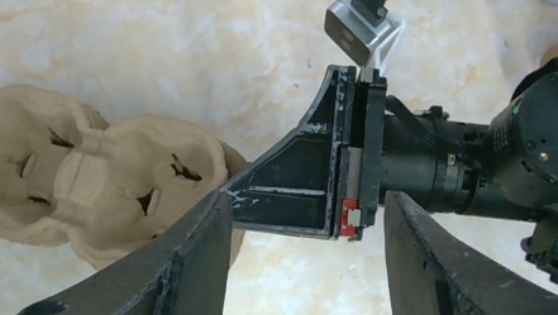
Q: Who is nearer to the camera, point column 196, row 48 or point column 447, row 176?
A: point column 447, row 176
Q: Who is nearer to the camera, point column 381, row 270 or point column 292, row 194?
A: point column 292, row 194
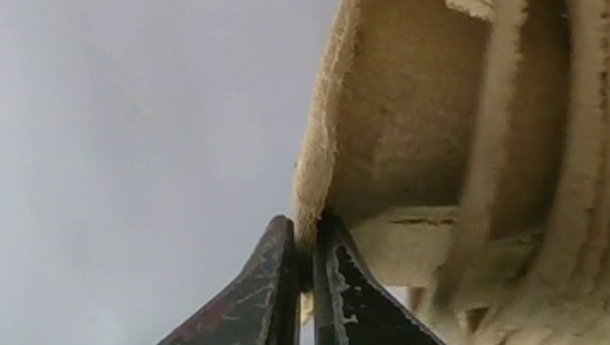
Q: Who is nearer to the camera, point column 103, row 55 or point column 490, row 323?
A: point column 490, row 323
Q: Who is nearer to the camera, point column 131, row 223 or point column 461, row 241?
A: point column 461, row 241
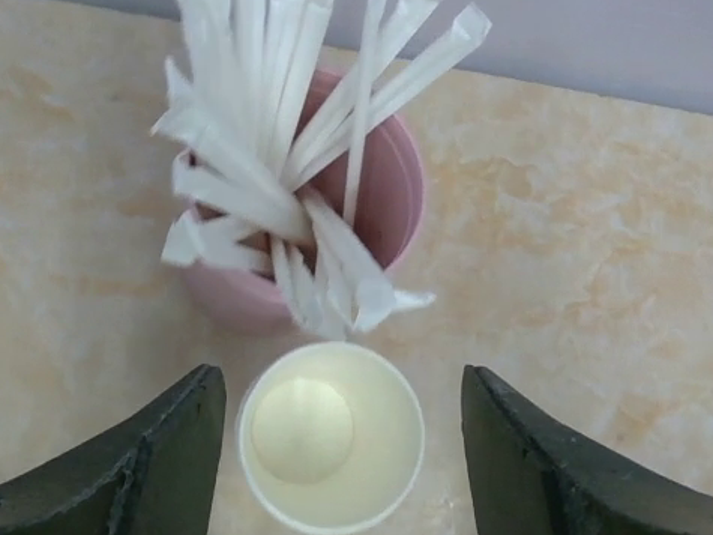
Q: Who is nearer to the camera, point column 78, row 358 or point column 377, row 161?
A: point column 377, row 161
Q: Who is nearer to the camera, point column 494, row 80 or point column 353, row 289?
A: point column 353, row 289
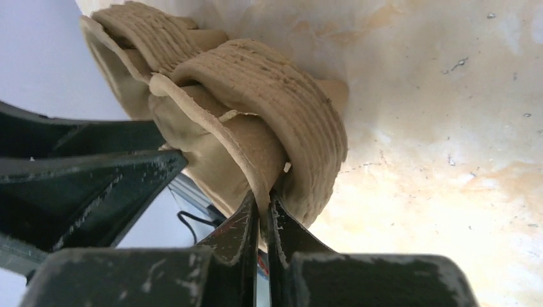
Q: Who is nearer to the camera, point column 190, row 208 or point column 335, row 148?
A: point column 335, row 148
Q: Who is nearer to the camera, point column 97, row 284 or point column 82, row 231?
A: point column 97, row 284
